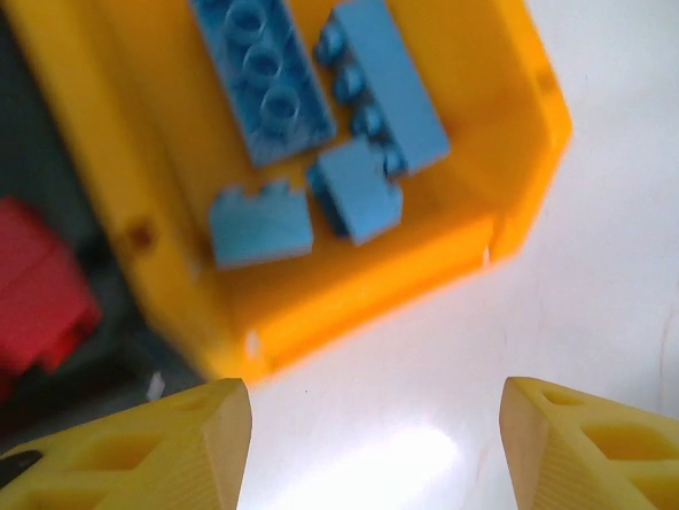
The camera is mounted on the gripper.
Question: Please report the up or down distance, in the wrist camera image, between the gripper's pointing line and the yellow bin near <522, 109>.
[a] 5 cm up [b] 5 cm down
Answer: a

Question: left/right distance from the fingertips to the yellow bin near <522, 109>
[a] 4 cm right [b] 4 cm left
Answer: a

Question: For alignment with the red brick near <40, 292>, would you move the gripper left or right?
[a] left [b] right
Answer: a

